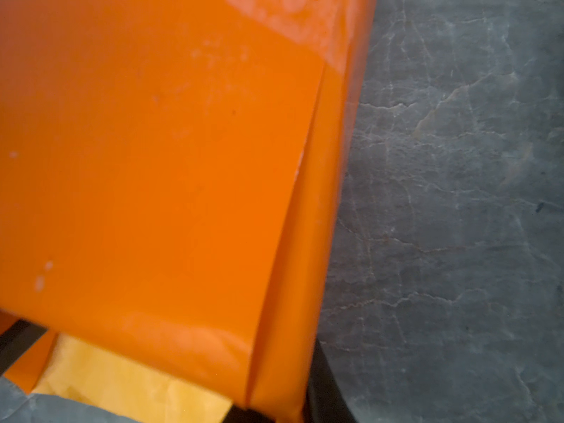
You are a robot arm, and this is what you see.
> Depth of point 370,342 from the viewer?
0.118 m
> Please report the distance between the lens and point 524,144.
0.119 m
> What is the direct line distance between point 463,190 and point 370,342?
0.087 m
> Estimate the true distance between point 470,138 and point 455,178.
0.023 m
> Can you tell how far point 470,138 is from the camera?
0.124 m
> Measure the straight-line distance from point 355,236 to point 431,165.
0.054 m
